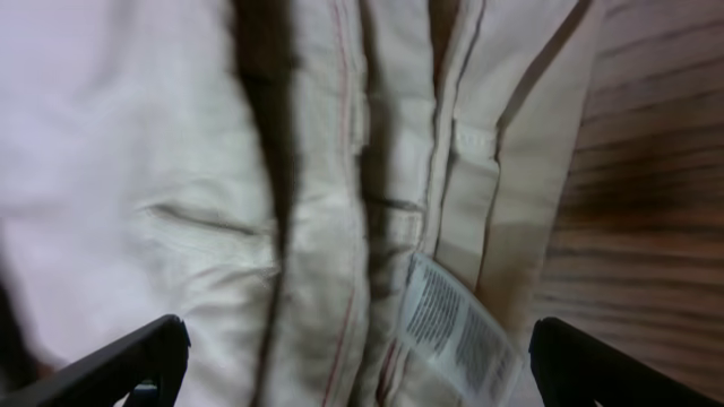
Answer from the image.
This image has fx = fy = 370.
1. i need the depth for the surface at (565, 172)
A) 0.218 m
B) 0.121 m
B)
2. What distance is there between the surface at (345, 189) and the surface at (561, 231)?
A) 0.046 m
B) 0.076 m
B)
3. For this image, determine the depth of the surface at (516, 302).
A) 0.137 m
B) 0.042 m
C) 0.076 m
A)
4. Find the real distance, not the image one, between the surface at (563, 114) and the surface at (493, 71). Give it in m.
0.026 m
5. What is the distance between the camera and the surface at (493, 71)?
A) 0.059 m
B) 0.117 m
B)
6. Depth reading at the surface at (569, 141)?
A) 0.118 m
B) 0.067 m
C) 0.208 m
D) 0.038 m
A)
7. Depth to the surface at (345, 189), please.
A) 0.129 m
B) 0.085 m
A)
